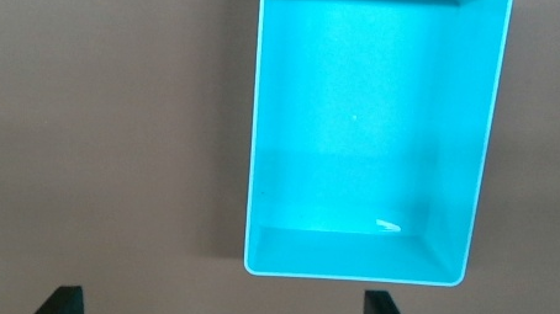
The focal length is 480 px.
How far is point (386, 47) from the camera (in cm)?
55.6
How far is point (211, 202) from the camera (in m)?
0.60
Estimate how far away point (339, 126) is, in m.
0.58
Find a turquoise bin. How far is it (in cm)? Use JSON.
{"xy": [378, 67], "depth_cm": 56.2}
